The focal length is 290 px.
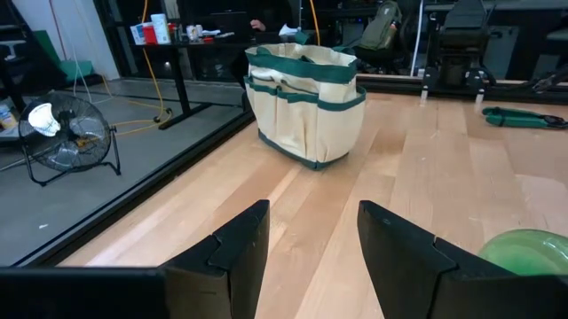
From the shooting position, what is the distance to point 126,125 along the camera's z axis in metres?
2.77

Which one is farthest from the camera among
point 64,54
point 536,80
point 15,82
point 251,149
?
point 64,54

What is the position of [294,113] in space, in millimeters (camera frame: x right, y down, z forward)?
(10, -64, 382)

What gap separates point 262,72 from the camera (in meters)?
0.40

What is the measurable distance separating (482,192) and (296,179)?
0.22 m

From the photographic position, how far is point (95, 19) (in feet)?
11.65

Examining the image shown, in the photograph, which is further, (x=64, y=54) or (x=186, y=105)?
(x=64, y=54)

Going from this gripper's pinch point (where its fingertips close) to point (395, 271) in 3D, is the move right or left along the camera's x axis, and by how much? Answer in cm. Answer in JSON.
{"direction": "right", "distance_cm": 1.9}

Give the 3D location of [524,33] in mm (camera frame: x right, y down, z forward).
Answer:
(774, -420, 924)

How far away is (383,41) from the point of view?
8.137 feet

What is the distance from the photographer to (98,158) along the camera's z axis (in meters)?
1.94

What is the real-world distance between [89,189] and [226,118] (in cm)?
131.1

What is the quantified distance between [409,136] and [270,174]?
0.796 ft

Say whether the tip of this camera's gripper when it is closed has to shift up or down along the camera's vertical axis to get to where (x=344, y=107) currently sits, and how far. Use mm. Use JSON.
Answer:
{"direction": "up", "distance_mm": 85}

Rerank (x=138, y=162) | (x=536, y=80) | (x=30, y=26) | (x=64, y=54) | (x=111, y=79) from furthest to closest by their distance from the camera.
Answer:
(x=111, y=79), (x=64, y=54), (x=30, y=26), (x=138, y=162), (x=536, y=80)

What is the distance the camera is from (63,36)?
3.33m

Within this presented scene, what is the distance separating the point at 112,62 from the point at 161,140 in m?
2.19

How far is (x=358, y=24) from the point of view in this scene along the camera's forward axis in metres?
3.14

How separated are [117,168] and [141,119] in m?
1.06

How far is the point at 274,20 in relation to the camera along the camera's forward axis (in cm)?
236.4

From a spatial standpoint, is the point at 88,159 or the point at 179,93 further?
the point at 179,93

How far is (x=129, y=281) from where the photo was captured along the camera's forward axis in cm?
3.5

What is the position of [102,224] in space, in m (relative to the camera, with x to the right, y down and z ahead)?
(-0.202, 0.068, 0.312)

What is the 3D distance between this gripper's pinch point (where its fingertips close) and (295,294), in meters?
0.15

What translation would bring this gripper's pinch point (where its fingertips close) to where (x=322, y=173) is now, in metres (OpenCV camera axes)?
(0.038, -0.004, 0.276)

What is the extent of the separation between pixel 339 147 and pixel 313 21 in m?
2.42

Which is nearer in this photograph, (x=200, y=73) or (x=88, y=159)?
(x=88, y=159)
